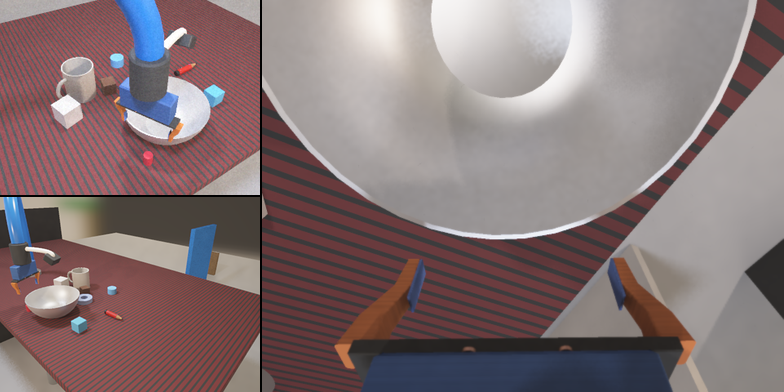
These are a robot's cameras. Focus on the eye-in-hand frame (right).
Query: From the surface at (674, 244), how far is the surface at (446, 18)? Answer in a sentence.
Result: The estimated distance from the surface at (446, 18) to the surface at (674, 244) is 144.9 cm.
Query: Work out how far the surface at (413, 82) is from the camera's viewpoint. Tell me briefly.
Result: The scene depth at the surface at (413, 82) is 19.1 cm.
Query: Estimate the camera's range to the surface at (446, 18). Answer in a sentence.
Result: From the viewpoint of this photo, the surface at (446, 18) is 18.2 cm away.
Query: In this picture, how far from the camera is the bowl at (499, 100)? Answer in a sentence.
Result: The estimated depth of the bowl at (499, 100) from the camera is 20.7 cm.
Query: How far from the camera would you say the surface at (381, 37) is? Answer in a sentence.
Result: Seen from the camera, the surface at (381, 37) lies at a depth of 17.4 cm.
Query: depth from camera for the surface at (465, 58)
Answer in a sentence.
Result: As far as I can tell, the surface at (465, 58) is 19.3 cm from the camera.
Query: Compared with the surface at (276, 107), is the surface at (570, 277) closer to the camera? Return a boolean.
Result: false
